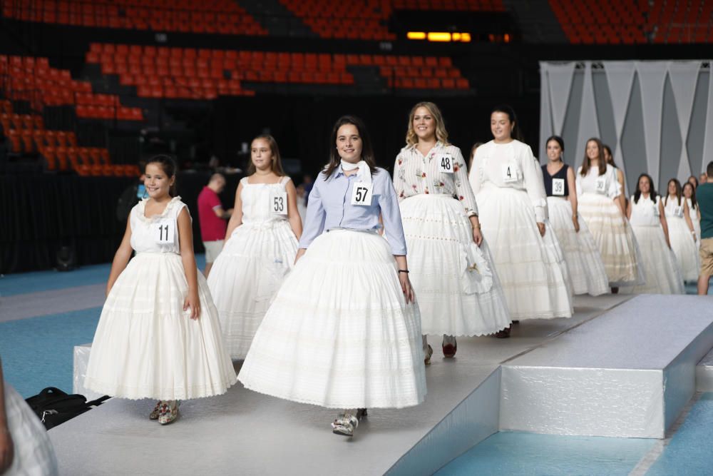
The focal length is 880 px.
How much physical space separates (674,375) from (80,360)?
3.53 meters

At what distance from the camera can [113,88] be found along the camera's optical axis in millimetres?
18734

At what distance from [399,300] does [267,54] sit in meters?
17.9

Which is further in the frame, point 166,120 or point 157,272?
point 166,120

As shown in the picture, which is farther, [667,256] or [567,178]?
[667,256]

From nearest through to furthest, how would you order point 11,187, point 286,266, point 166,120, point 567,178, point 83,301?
1. point 286,266
2. point 567,178
3. point 83,301
4. point 11,187
5. point 166,120

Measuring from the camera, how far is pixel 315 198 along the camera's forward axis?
400cm

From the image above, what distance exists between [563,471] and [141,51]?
17.7 metres

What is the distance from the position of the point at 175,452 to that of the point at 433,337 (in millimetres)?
2827

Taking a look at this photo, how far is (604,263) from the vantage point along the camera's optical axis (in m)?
8.89

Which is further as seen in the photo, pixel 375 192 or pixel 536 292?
pixel 536 292

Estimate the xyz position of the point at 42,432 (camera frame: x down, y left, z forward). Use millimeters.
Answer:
(509, 824, 2301)

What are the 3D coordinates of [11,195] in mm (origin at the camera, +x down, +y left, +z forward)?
(-605, 4959, 12617)

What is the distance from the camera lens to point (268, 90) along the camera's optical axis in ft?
62.6

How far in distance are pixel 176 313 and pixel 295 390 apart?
66cm

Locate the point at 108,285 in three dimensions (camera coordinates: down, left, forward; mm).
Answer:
(225, 1169, 4137)

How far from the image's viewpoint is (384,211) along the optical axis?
3906 millimetres

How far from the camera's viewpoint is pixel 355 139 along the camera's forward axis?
12.9 feet

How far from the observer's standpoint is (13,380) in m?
5.91

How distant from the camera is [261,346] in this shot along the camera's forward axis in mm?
3799

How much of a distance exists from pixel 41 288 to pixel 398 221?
8.45m

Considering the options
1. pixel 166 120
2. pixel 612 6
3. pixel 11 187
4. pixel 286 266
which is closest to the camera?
pixel 286 266

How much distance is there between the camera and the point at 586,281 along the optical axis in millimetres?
7941
